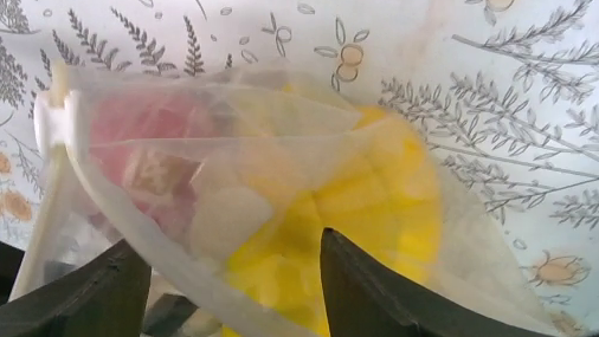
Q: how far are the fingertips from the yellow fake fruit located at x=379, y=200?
roughly 66 millimetres
